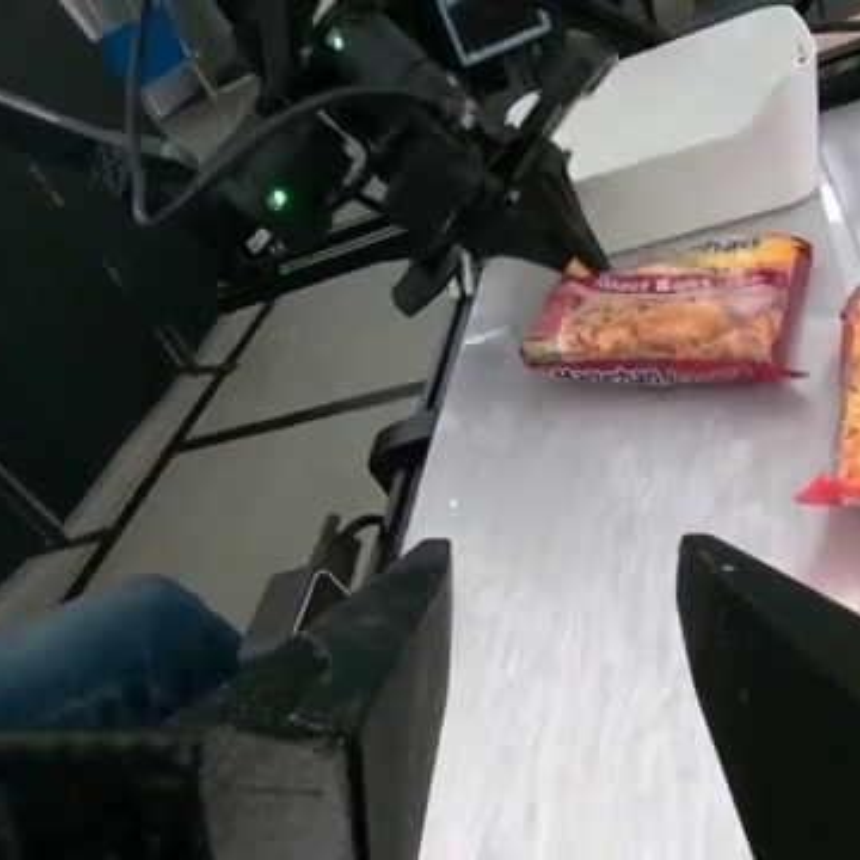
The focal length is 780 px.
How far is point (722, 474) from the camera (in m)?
0.33
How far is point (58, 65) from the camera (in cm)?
259.7
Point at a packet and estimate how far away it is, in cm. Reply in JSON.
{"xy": [665, 314], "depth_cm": 36.5}
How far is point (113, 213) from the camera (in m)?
2.68
